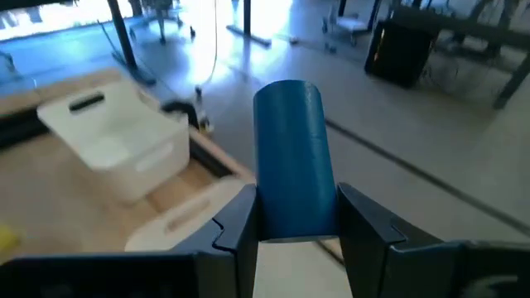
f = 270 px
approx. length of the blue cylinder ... 2.4 inches
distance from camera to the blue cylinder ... 3.6 inches
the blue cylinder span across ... 1.1 inches
